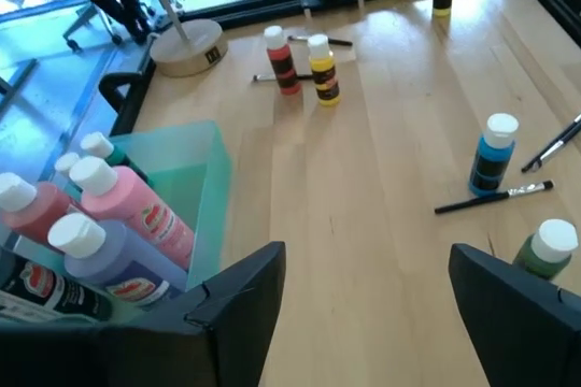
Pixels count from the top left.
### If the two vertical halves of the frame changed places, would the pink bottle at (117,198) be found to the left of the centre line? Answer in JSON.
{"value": "no"}

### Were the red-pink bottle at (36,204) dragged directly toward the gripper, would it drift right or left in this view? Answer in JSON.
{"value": "right"}

